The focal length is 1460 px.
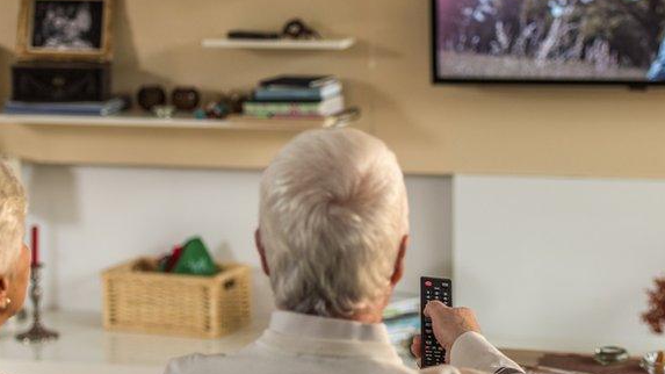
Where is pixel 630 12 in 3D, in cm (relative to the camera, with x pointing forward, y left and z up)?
(452, -93, 55)

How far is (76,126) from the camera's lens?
5.23 m

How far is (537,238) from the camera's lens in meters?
4.83

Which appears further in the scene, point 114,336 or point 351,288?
point 114,336

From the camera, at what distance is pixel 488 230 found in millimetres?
4856

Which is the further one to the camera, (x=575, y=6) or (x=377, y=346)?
(x=575, y=6)

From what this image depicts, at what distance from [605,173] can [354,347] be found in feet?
9.74

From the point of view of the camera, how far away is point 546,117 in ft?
15.7

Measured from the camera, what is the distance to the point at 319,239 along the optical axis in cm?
192

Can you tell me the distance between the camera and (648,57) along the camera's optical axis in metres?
4.54

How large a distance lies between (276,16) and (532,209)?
1.08 meters

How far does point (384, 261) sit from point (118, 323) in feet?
10.8

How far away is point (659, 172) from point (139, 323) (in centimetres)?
185

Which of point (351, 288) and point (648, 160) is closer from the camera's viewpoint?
point (351, 288)

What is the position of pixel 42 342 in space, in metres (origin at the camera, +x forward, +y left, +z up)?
(5.04, 0.99, -0.53)

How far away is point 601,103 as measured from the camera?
15.5ft

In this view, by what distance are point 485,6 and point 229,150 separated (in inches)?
42.1

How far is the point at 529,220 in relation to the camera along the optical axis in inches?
190

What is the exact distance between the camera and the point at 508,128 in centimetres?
481

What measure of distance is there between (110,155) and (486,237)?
1379 mm

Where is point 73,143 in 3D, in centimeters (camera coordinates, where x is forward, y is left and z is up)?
(525, 92, 16)
